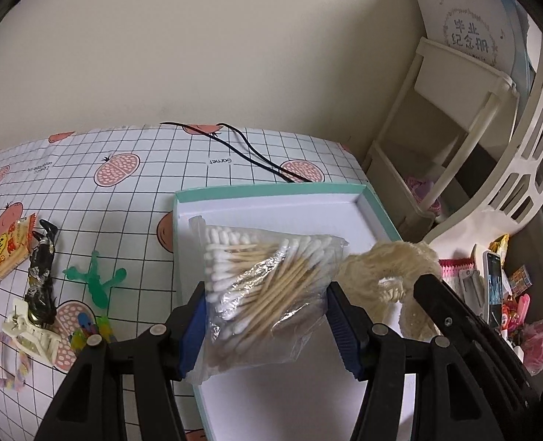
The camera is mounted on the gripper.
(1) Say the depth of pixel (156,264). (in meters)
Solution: around 0.176 meters
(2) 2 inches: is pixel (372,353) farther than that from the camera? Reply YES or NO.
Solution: YES
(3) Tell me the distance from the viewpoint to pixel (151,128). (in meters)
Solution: around 0.303 meters
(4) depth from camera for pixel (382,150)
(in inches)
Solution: around 17.3 inches
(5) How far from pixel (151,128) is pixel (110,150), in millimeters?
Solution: around 77 millimeters
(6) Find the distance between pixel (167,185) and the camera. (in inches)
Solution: around 9.3 inches
